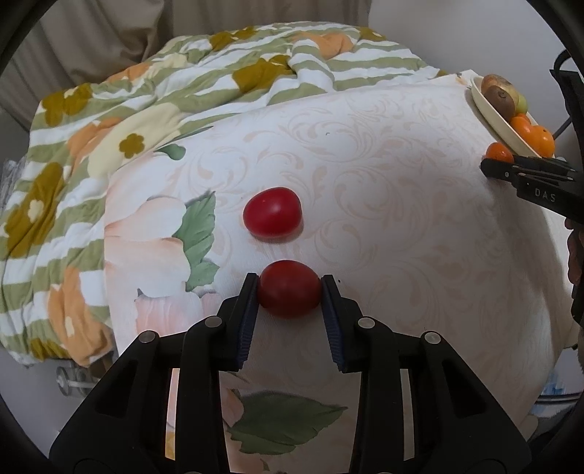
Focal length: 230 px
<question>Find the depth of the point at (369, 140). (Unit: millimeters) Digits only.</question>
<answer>178</answer>
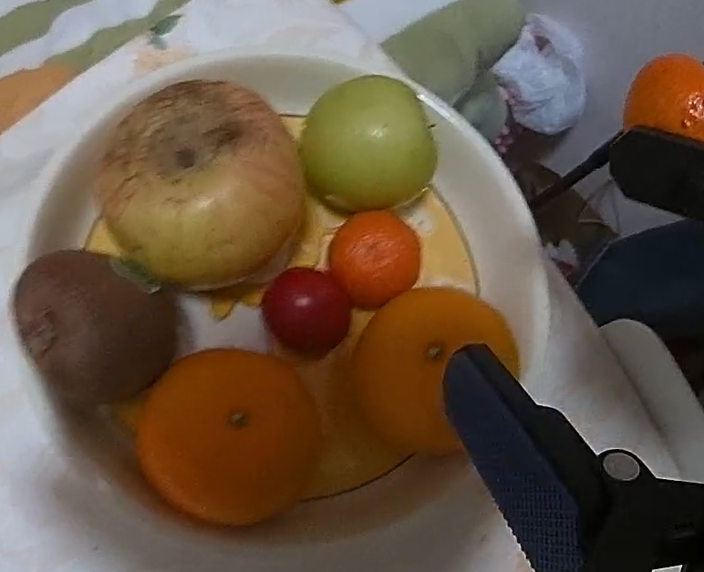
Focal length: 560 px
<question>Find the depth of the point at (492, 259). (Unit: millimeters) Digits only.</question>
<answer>234</answer>
